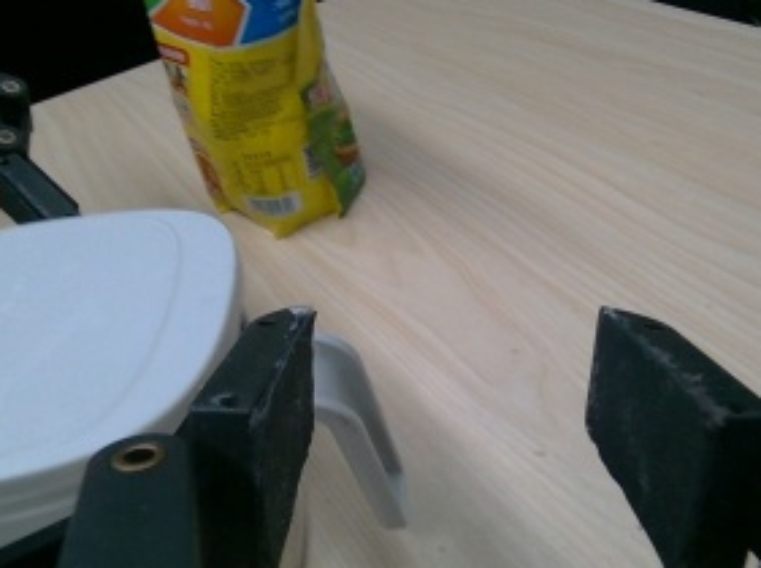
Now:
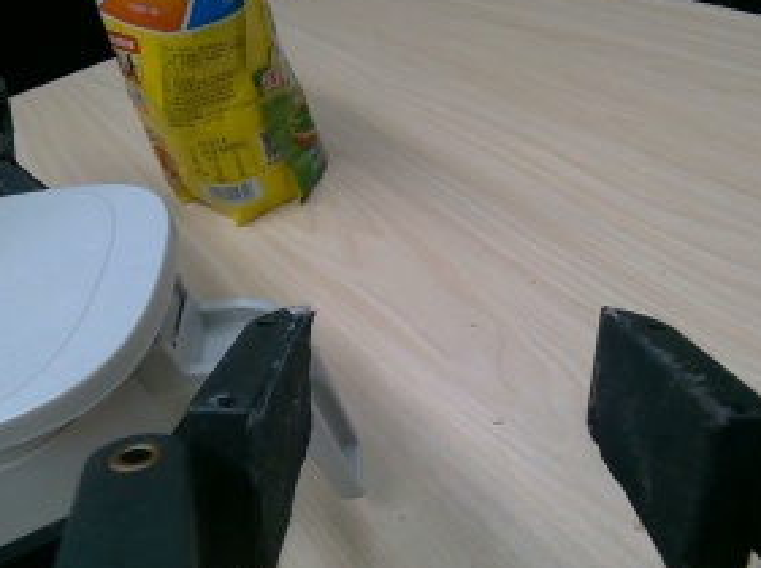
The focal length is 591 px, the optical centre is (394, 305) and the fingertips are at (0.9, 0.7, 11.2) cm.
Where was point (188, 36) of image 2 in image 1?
[239, 51]
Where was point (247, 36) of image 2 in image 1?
[298, 53]
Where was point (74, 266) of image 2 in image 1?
[143, 297]
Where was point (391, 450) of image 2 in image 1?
[432, 478]
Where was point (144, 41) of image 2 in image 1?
[195, 54]
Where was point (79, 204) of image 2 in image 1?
[145, 231]
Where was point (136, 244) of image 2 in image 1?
[205, 274]
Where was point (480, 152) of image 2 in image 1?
[521, 173]
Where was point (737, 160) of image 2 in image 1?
out of view
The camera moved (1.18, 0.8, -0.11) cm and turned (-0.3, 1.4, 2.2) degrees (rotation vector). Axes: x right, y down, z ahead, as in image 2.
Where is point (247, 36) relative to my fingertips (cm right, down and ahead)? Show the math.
Match in image 1: (298, 53)
Lens distortion: small
With the camera's turn undone = (298, 53) rotated by (0.3, -1.4, -2.2) degrees = (273, 52)
Shift in x = 273 - 247 = 26 px
Pixels from centre = 273 - 394 = -121 px
Depth = (focal length · move right - pixels from centre · move ahead) / shift = (591 · 1.18 - (-121) · (-0.11)) / 26 = (697.38 - 13.31) / 26 = 684.07 / 26 = 26.3 cm
Right of the camera = (x - centre x) · depth / focal length = (247 - 394) · 26.3 / 591 = -6.5 cm
Down from the camera = (y - centre y) · depth / focal length = (36 - 305) · 26.3 / 591 = -12.0 cm
From the fingertips = (right, down, depth) - fingertips = (-6.5, -12.0, 26.3) - (0.9, 0.7, 11.2) = (-7.4, -12.7, 15.1) cm
Between the fingers? no
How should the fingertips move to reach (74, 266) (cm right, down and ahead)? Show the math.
Match in image 1: (143, 297)
Lens distortion: small
With the camera's turn undone = (143, 297) rotated by (0.3, -1.4, -2.2) degrees = (126, 304)
Shift in x = 126 - 74 = 52 px
Pixels from centre = 126 - 394 = -268 px
Depth = (focal length · move right - pixels from centre · move ahead) / shift = (591 · 1.18 - (-268) · (-0.11)) / 52 = (697.38 - 29.48) / 52 = 667.9 / 52 = 12.8 cm
Right of the camera = (x - centre x) · depth / focal length = (74 - 394) · 12.8 / 591 = -6.9 cm
Down from the camera = (y - centre y) · depth / focal length = (266 - 305) · 12.8 / 591 = -0.8 cm
From the fingertips = (right, down, depth) - fingertips = (-6.9, -0.8, 12.8) - (0.9, 0.7, 11.2) = (-7.8, -1.5, 1.6) cm
Between the fingers? no
